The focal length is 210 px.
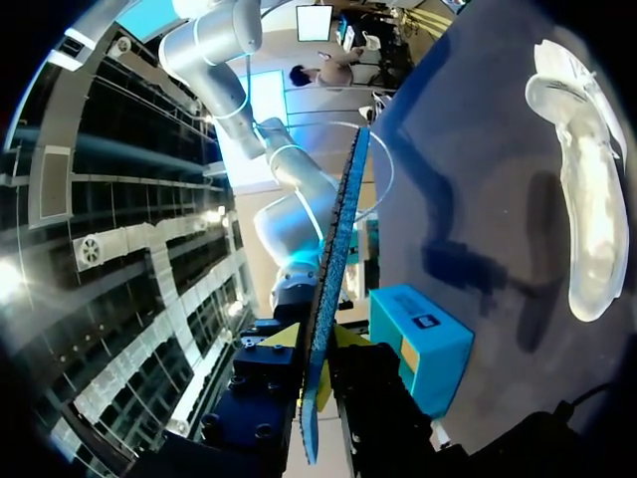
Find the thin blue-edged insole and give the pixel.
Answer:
(334,269)

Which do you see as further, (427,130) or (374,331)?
(374,331)

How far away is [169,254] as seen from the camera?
4250mm

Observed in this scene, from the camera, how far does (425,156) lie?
0.466 metres

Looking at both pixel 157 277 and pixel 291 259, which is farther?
pixel 157 277

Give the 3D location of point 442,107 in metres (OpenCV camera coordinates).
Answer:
(0.280, -0.305, 0.333)

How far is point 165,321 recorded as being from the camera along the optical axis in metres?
3.629

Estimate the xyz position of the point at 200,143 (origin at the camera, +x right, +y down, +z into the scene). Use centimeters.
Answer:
(-360.5, -310.7, 528.5)

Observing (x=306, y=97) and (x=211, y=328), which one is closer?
(x=306, y=97)

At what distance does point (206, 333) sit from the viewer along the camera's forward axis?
5118mm

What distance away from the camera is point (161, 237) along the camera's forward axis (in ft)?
12.920

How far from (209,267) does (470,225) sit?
655.8 centimetres

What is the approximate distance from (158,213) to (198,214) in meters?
1.491

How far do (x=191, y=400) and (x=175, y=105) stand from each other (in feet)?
26.051

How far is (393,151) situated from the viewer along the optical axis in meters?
0.659

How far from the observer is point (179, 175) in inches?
189.10

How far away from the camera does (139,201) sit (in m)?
3.396

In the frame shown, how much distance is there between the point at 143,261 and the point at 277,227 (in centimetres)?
486.6
